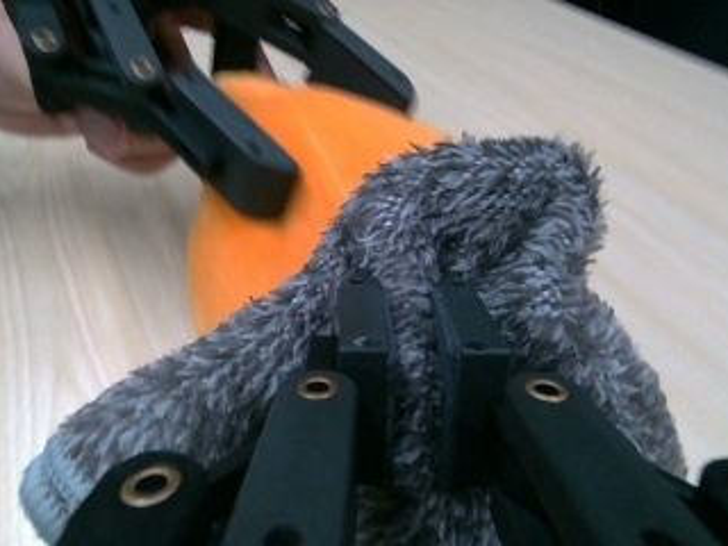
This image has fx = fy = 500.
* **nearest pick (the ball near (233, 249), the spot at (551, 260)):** the spot at (551, 260)
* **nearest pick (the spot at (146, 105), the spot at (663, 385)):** the spot at (146, 105)
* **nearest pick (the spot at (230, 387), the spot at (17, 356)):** the spot at (230, 387)
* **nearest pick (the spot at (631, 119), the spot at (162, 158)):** the spot at (162, 158)
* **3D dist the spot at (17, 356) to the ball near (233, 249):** 14.8 centimetres
